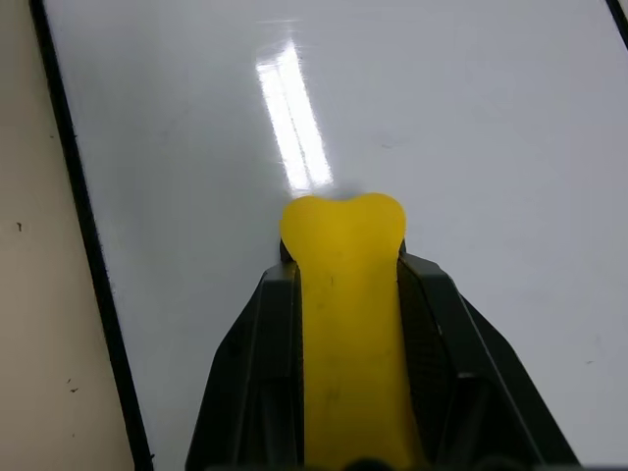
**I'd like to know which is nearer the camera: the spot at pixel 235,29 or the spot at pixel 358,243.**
The spot at pixel 358,243

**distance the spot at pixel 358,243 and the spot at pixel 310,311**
2.0 centimeters

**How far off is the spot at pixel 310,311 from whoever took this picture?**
8.9 centimeters

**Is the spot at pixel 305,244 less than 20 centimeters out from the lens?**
Yep

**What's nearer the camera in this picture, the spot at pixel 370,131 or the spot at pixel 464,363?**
The spot at pixel 464,363

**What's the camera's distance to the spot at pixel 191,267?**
11.5 centimeters

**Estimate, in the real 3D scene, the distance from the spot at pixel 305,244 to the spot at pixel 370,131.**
5.7 centimeters

